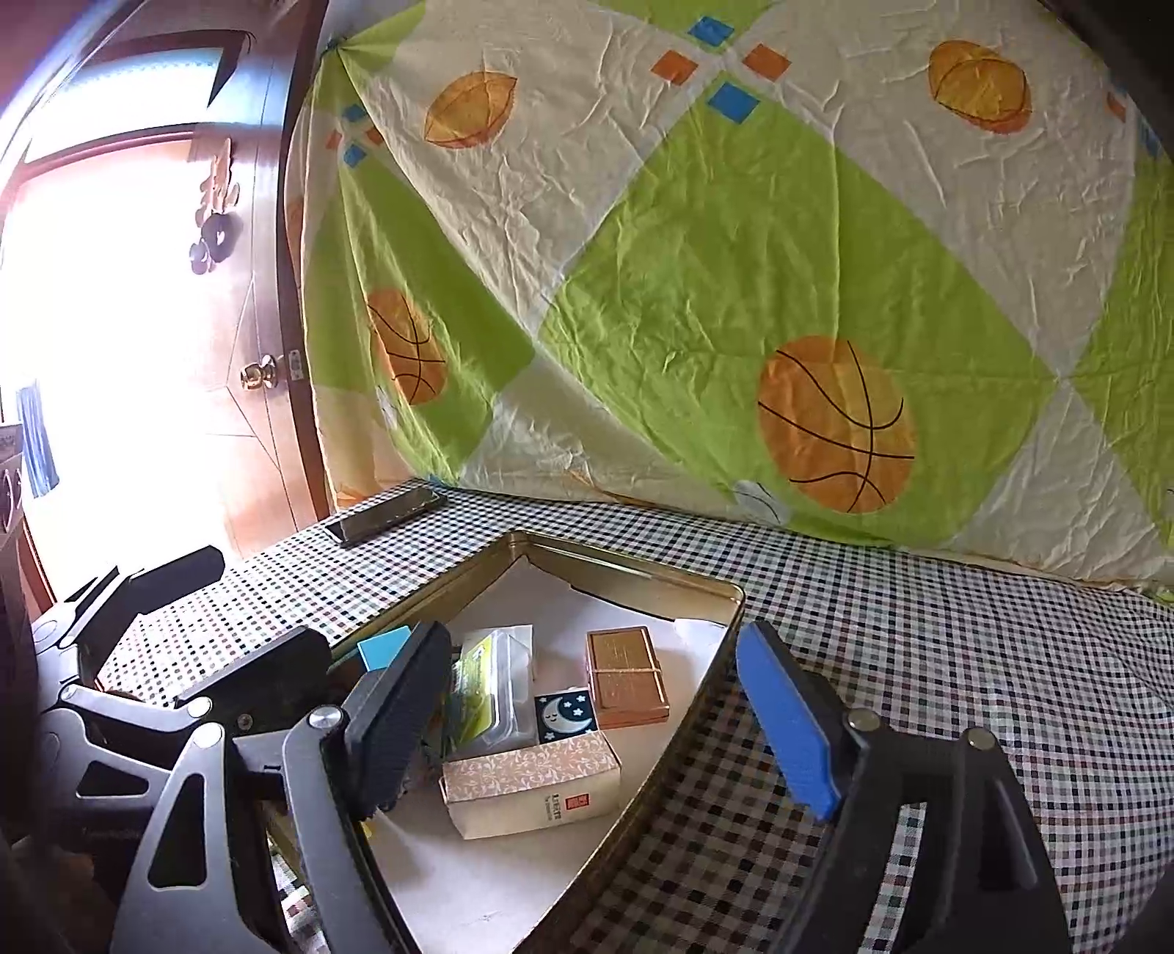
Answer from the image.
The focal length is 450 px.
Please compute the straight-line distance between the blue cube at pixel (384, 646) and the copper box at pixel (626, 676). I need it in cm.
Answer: 13.9 cm
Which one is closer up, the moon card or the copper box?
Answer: the moon card
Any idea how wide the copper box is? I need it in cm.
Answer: 4.3 cm
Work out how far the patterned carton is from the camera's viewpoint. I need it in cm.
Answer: 15.8 cm
